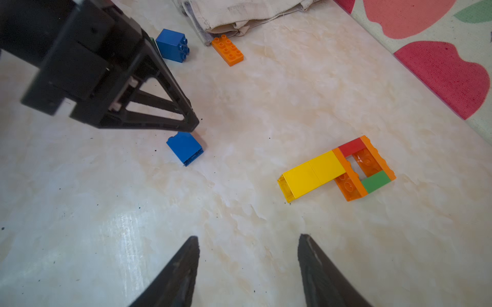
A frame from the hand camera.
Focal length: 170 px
Q: Which direction, right or left as seen by the camera, moves the green brick located at (373, 182) horizontally farther from the dark blue lego brick located at (187, 148)?
[A] right
[B] left
A: A
Q: Which would survive longer if the image were gradually cropped from the left: the green brick located at (373, 182) or the dark blue lego brick located at (187, 148)?
[A] the dark blue lego brick
[B] the green brick
A: B
